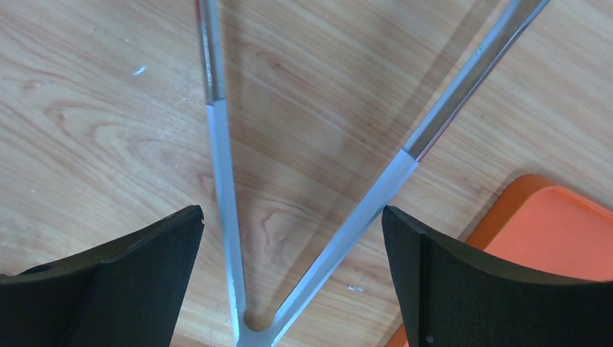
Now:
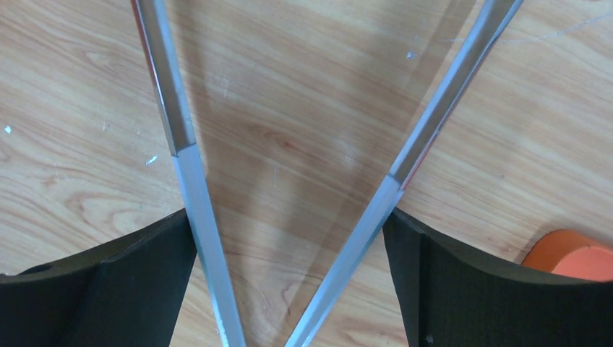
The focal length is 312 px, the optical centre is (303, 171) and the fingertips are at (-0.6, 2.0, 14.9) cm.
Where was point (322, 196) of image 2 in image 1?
[306, 121]
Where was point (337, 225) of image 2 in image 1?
[323, 156]
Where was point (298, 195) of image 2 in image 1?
[281, 117]
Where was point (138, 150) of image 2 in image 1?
[125, 58]
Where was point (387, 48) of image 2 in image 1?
out of view
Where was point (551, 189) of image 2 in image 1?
[526, 134]
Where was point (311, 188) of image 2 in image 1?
[293, 110]
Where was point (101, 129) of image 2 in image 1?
[87, 33]
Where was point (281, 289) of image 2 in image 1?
[261, 218]
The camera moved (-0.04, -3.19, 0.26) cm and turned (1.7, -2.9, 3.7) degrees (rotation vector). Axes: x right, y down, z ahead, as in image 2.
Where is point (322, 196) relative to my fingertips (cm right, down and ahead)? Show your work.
Match in image 1: (306, 121)
Lens distortion: small
Corrected for the turn = (306, 121) rotated by (-1.7, 2.9, -3.7) degrees = (319, 130)
Shift in y = 130 - 196 = -66 px
Pixels from centre = 130 - 171 = -41 px
Depth = (focal length * move down - pixels from centre * move ahead) / shift = (312 * (-3.19) - (-41) * 0.26) / (-66) = (-995.28 - (-10.66)) / (-66) = -984.62 / (-66) = 14.9 cm
Right of the camera = (x - centre x) * depth / focal length = (322 - 303) * 14.9 / 312 = 0.9 cm
Down from the camera = (y - centre y) * depth / focal length = (196 - 171) * 14.9 / 312 = 1.2 cm
Offset = (right, down, depth) - fingertips = (0.9, 1.2, 14.9) - (-0.6, 2.0, 14.9) = (1.5, -0.8, 0.0) cm
If I closed now, would that point be between the fingertips? maybe
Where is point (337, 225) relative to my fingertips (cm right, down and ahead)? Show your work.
Match in image 1: (323, 156)
Lens distortion: small
Corrected for the turn = (323, 156) rotated by (-1.7, 2.9, -3.7) degrees = (338, 163)
Shift in y = 163 - 225 = -62 px
Pixels from centre = 163 - 171 = -8 px
Depth = (focal length * move down - pixels from centre * move ahead) / shift = (312 * (-3.19) - (-8) * 0.26) / (-62) = (-995.28 - (-2.08)) / (-62) = -993.2 / (-62) = 16.0 cm
Right of the camera = (x - centre x) * depth / focal length = (337 - 303) * 16.0 / 312 = 1.7 cm
Down from the camera = (y - centre y) * depth / focal length = (225 - 171) * 16.0 / 312 = 2.8 cm
Offset = (right, down, depth) - fingertips = (1.7, 2.8, 16.0) - (-0.6, 2.0, 14.9) = (2.3, 0.8, 1.1) cm
If I closed now, would that point be between the fingertips? maybe
